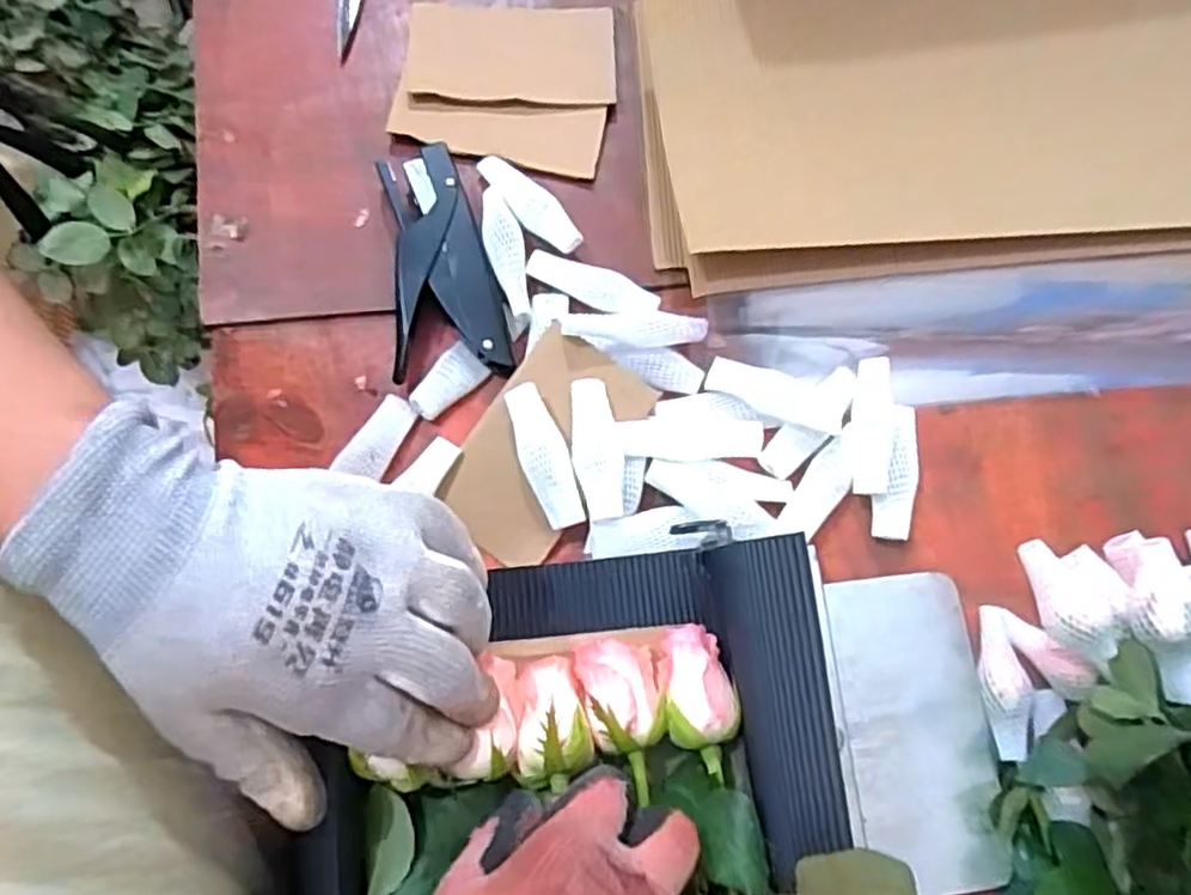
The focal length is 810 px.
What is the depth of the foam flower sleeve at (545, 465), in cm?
46.8
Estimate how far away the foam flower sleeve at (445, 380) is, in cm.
49.6
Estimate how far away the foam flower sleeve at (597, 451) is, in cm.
47.6
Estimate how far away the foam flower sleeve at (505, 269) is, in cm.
50.4
